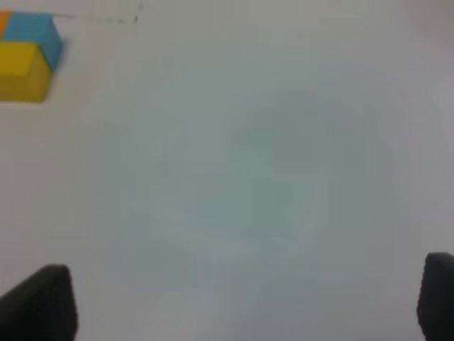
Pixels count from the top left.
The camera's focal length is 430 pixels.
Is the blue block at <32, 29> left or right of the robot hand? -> left
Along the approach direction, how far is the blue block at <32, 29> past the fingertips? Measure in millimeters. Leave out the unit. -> 351
